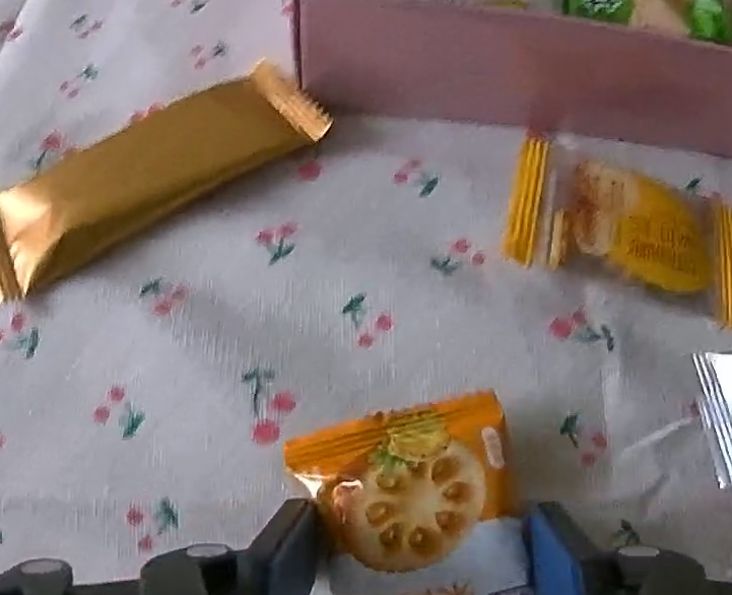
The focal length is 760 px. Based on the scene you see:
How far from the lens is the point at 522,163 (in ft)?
0.700

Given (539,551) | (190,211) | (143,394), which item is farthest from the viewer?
(190,211)

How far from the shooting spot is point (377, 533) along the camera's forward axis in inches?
5.47

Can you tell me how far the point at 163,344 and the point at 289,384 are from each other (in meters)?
0.034

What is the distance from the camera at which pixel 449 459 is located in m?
0.145

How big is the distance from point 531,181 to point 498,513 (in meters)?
0.103

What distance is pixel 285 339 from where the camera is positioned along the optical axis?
0.611ft

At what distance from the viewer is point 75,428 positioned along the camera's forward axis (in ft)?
0.572

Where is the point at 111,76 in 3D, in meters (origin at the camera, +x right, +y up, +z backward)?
(-0.086, 0.075, -0.237)

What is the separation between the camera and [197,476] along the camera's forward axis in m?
0.169

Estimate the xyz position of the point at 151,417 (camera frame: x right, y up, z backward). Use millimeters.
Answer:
(-52, -28, -176)

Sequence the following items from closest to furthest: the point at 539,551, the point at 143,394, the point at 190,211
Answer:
the point at 539,551 < the point at 143,394 < the point at 190,211

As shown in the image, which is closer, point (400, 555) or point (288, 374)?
point (400, 555)

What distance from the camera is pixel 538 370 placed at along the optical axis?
184 millimetres

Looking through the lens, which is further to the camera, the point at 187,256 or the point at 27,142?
the point at 27,142

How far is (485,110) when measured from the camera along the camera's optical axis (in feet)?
0.722

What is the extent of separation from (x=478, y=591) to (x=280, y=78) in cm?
15.8

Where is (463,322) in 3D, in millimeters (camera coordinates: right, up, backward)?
(25, -6, -190)

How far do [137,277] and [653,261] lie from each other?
0.456ft

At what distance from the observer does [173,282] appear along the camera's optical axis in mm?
195

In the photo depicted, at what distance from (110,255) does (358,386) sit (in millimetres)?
78

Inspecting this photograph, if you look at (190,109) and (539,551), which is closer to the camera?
(539,551)

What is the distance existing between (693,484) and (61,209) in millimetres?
182
